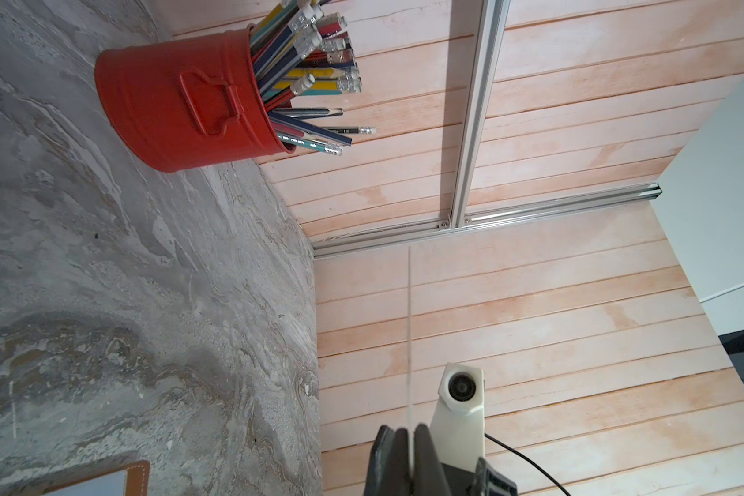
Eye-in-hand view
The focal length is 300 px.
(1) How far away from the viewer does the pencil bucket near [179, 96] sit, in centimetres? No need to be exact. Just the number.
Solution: 22
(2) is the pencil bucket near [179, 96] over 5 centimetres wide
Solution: Yes
